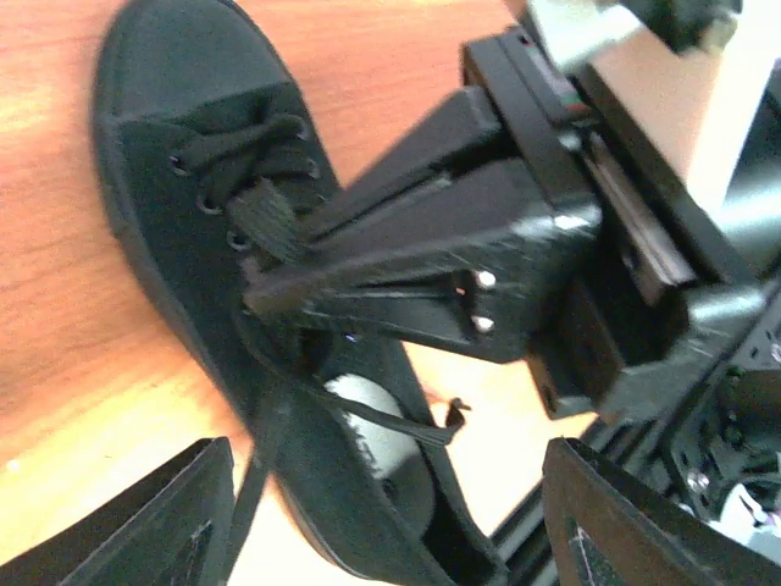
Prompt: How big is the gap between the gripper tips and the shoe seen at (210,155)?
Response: about 0.123 metres

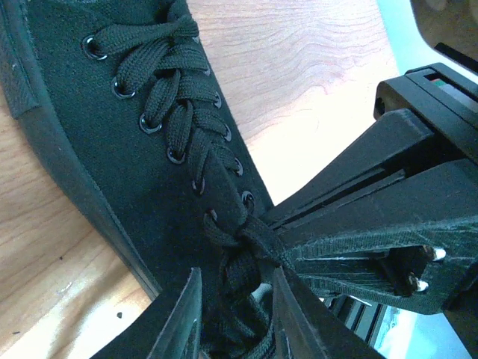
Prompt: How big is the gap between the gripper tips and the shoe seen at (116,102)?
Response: about 0.082 metres

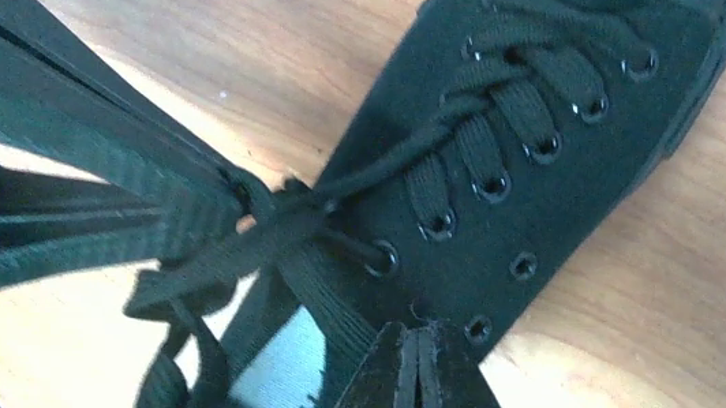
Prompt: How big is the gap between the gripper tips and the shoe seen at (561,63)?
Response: about 0.079 metres

